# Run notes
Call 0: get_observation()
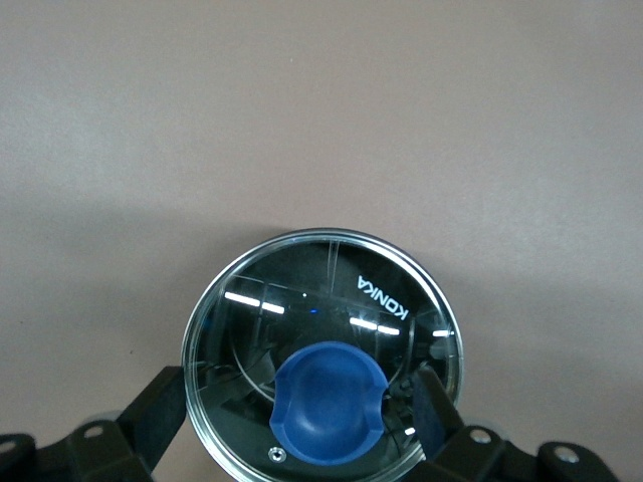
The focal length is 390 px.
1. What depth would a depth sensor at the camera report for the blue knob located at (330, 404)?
Roughly 7.4 inches.
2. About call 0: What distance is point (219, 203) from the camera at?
Point (219, 203) sits about 12.2 inches away.
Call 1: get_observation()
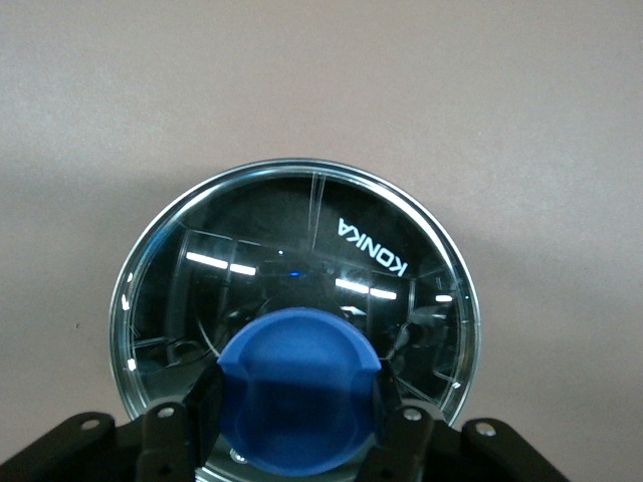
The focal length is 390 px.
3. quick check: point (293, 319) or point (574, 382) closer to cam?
Point (293, 319) is in front.
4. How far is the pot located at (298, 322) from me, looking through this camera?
Its depth is about 5.2 inches.
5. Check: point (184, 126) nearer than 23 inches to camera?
yes
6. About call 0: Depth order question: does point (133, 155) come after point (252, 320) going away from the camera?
yes
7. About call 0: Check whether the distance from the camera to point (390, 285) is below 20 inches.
yes
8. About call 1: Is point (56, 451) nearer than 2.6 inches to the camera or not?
no
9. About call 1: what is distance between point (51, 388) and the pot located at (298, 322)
Just about 9.3 inches.
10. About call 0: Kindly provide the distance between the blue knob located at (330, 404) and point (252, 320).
Roughly 3.8 inches in a straight line.
